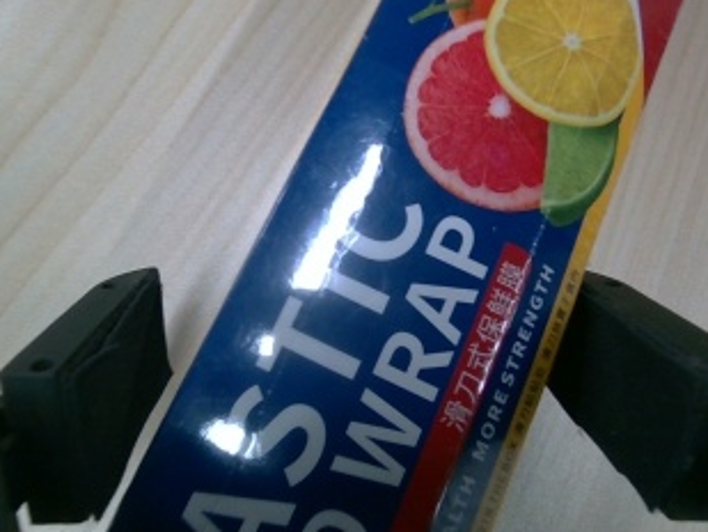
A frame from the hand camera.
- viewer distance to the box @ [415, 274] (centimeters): 8
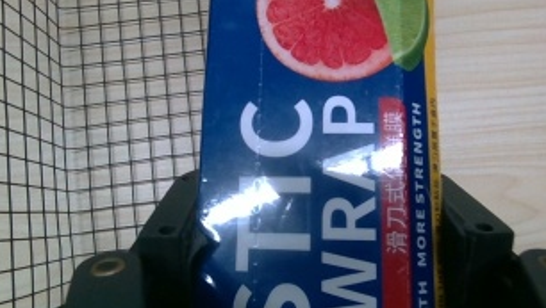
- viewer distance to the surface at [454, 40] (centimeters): 25
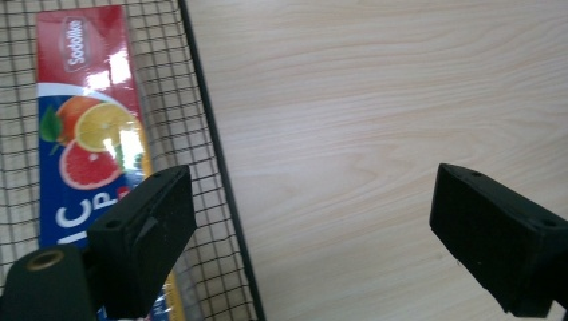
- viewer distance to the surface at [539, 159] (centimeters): 31
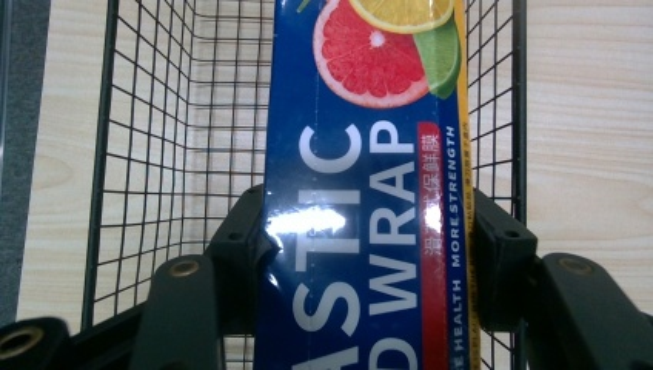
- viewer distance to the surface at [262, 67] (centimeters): 20
